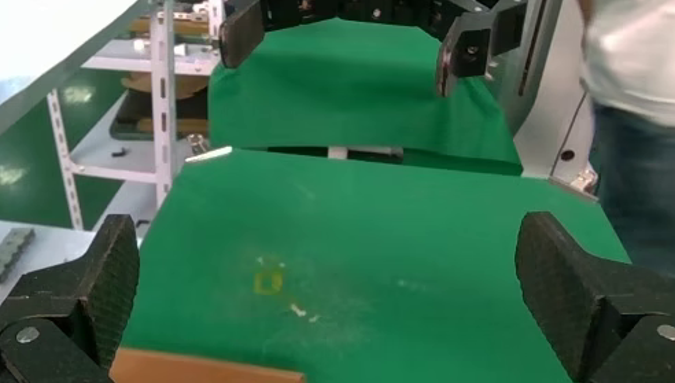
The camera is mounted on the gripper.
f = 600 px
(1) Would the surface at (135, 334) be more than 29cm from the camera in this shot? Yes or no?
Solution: Yes.
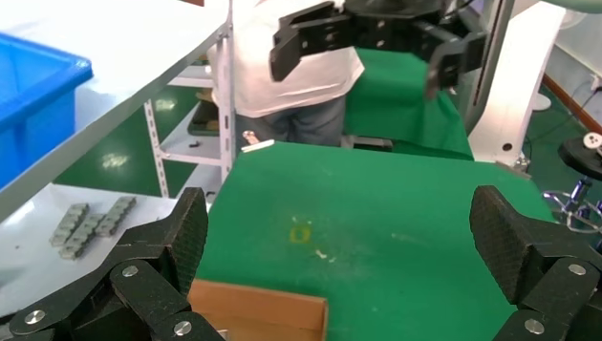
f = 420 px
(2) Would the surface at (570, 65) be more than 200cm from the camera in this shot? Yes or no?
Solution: Yes.
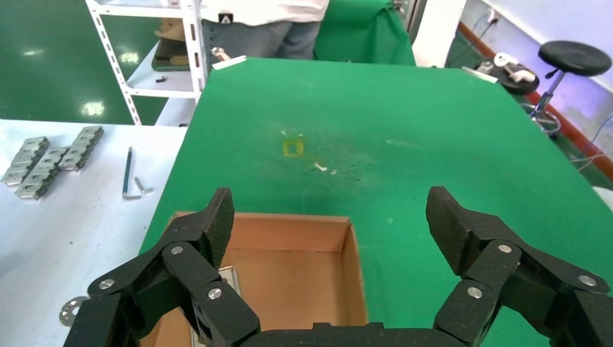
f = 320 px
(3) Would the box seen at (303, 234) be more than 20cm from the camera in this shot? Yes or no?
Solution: Yes.
